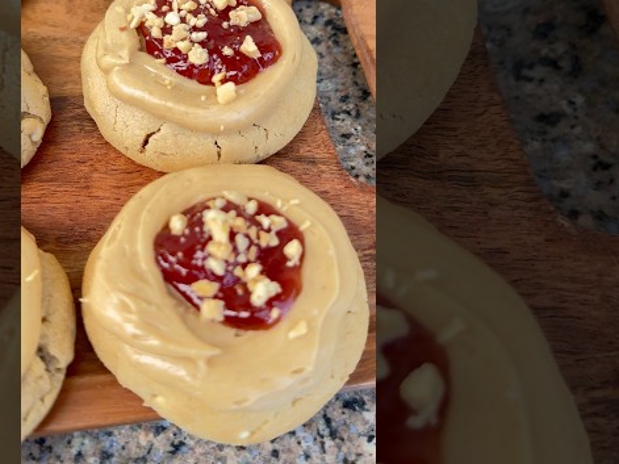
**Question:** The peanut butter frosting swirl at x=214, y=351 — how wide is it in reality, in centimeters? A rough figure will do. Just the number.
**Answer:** 8

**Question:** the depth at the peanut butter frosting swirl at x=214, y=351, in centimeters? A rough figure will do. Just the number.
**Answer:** 30

